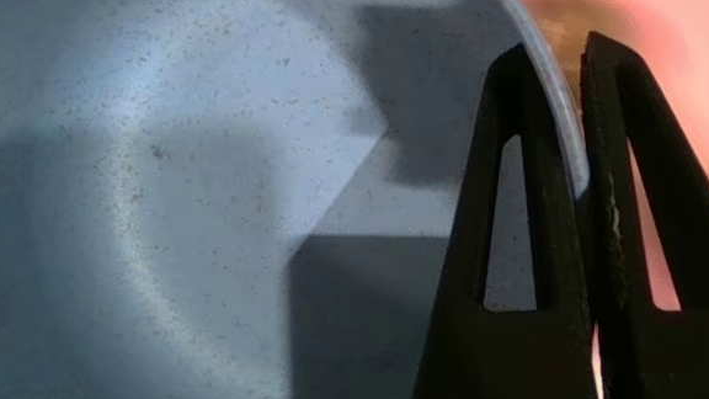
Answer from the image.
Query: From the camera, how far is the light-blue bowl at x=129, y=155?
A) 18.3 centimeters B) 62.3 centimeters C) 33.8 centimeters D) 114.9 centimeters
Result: A)
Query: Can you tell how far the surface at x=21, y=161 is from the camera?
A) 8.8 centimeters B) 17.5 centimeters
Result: B)
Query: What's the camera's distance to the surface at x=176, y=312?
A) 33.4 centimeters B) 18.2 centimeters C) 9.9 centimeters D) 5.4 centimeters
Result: B)
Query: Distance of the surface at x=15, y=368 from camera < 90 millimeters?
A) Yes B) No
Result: B)
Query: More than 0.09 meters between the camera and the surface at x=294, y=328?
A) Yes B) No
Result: A)
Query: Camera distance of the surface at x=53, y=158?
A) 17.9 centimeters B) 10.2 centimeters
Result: A)
